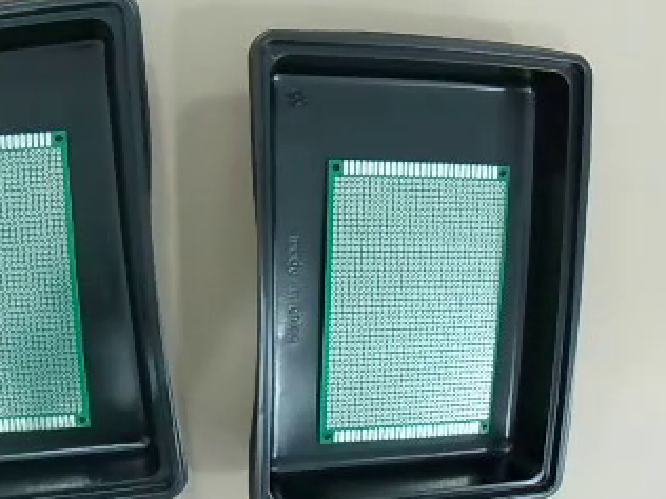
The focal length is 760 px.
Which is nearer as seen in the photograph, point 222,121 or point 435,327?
point 222,121

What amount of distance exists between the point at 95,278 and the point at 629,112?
9.75 inches

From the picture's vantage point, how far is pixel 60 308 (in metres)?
0.28

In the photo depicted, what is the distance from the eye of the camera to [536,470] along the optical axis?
0.32 m

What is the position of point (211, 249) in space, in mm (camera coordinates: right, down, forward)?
(-48, 0, 298)

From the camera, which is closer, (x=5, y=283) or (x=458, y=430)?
(x=5, y=283)

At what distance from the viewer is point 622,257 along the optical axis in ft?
1.13

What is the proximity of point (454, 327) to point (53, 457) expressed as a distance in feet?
0.59

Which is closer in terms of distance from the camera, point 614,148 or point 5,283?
point 5,283

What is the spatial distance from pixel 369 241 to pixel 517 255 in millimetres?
69

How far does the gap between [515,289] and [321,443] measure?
109mm

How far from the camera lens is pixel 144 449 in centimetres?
29.3

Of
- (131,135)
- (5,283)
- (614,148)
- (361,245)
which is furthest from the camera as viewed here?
(614,148)

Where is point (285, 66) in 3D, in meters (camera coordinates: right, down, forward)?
(-0.017, -0.069, 0.278)

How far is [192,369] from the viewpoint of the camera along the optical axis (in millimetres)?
303

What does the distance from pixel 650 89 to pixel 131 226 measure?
243 mm

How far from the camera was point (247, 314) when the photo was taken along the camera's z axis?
0.30 metres

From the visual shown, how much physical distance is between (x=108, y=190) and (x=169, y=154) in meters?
0.03

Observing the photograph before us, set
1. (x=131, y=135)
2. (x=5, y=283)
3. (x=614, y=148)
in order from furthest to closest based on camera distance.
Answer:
(x=614, y=148), (x=5, y=283), (x=131, y=135)

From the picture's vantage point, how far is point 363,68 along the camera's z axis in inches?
11.46

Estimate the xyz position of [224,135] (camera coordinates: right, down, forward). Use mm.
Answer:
(-42, -45, 292)

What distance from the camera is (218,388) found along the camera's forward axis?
307 mm

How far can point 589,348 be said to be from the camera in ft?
1.14
